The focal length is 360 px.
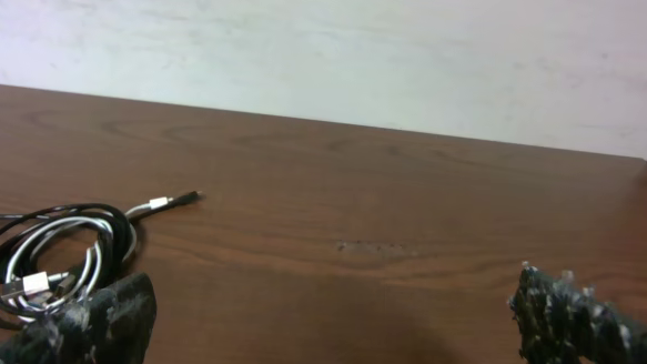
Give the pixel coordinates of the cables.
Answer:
[52,254]

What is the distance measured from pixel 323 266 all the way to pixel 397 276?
0.07 m

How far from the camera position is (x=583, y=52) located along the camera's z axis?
21.27 inches

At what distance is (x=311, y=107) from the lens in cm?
60.3

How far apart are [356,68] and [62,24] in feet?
1.50

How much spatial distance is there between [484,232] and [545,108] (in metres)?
0.32

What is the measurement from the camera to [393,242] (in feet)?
1.21

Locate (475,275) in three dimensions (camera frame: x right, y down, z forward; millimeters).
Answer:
(145, 89, 341)

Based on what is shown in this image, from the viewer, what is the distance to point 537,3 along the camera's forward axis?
50.9 centimetres

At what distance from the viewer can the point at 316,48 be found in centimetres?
55.4

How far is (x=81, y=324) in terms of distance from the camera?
7.0 cm

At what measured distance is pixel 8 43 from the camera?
57.0 cm

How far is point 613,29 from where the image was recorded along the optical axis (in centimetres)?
52.3

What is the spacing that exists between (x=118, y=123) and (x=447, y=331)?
1.690 ft

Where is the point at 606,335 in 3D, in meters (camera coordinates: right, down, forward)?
(0.053, 0.029, 0.067)

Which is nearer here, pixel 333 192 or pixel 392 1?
pixel 333 192

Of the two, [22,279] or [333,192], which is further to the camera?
[333,192]

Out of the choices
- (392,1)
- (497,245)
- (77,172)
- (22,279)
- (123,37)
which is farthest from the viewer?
(123,37)
